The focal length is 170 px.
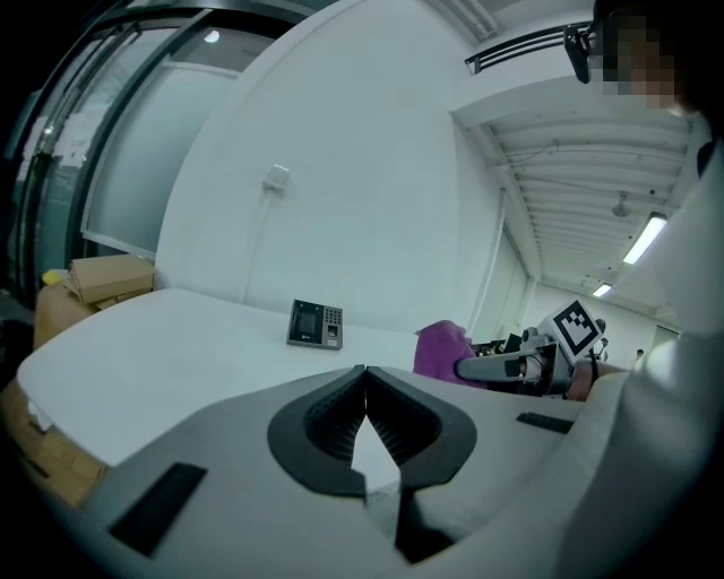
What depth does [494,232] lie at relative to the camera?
1.613 m

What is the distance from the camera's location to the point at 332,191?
2.209 ft

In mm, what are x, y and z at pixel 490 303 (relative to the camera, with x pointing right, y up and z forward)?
(2088, -241, 2424)

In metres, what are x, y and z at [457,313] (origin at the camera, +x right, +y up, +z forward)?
(0.889, -0.234, 1.482)

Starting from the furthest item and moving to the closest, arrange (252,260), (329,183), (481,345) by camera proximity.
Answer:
(481,345)
(329,183)
(252,260)

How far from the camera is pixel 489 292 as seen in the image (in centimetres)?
228.3

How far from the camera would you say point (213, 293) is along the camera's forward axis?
53.2 cm

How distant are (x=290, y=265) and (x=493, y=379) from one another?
2.343 feet

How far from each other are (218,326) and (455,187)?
1.553m

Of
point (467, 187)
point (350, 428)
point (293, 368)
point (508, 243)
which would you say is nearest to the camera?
point (350, 428)

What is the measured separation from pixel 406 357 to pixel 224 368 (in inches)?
21.19

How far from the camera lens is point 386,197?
81.2cm

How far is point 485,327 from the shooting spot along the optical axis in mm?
2587

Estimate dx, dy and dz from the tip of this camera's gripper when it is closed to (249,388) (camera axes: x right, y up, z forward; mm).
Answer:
(-206, -120, 130)

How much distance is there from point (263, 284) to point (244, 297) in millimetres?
92

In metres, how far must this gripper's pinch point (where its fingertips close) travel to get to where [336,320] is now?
0.411

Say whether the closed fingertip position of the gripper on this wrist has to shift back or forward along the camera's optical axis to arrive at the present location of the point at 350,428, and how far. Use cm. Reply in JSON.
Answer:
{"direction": "back", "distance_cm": 3.3}

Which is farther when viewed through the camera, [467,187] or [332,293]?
[467,187]

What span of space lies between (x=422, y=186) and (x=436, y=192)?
0.136m

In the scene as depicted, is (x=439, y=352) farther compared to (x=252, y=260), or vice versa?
(x=252, y=260)

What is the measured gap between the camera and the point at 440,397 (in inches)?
2.46

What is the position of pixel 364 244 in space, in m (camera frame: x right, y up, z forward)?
(0.008, 0.217, 0.818)

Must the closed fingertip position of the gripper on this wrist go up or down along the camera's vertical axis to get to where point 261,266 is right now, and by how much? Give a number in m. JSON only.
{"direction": "up", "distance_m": 0.143}

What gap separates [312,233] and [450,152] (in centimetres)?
119.9

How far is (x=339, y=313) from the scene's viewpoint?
0.529 meters

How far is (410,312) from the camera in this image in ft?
3.635

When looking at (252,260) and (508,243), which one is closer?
(252,260)
